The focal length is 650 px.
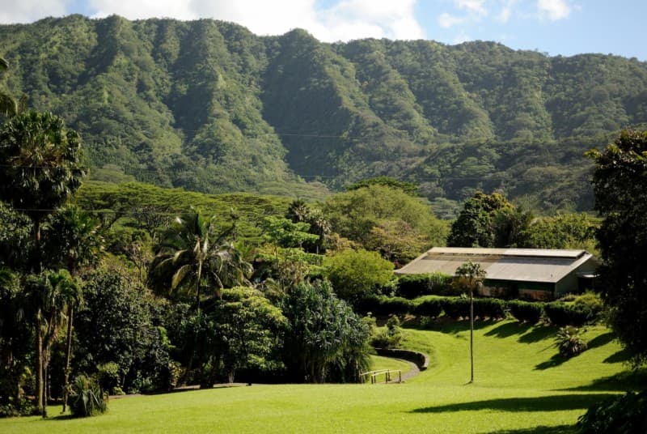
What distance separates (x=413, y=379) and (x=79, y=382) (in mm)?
18764

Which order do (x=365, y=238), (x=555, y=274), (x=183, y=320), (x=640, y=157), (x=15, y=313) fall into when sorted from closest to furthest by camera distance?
(x=640, y=157) → (x=15, y=313) → (x=183, y=320) → (x=555, y=274) → (x=365, y=238)

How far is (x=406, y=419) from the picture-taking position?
57.2 ft

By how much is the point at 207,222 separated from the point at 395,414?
80.2 feet

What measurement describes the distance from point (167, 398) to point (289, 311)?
11.4m

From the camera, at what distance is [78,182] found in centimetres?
3091

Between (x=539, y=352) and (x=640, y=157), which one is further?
(x=539, y=352)

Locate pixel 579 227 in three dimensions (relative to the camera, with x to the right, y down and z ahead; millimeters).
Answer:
(27125, 1157, 69000)

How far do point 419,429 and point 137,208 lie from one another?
6674 centimetres

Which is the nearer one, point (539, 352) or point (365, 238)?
point (539, 352)

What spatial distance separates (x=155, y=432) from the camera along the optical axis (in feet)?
57.6

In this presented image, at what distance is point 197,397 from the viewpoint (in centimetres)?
2700

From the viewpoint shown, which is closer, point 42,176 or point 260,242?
point 42,176

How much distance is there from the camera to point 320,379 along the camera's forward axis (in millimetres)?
37969

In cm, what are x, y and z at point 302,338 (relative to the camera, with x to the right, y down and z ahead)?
(-118, 696, 3722)

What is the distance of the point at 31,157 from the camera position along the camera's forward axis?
28578 mm

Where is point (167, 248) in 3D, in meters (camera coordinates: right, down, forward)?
(-9.74, 2.00, 40.75)

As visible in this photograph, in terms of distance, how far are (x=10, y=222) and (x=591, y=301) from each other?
107 ft

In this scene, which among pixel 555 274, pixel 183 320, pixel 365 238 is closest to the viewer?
pixel 183 320

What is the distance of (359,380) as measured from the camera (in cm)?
3791

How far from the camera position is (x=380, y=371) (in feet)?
119

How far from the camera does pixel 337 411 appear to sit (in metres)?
19.2

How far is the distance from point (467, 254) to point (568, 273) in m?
12.5
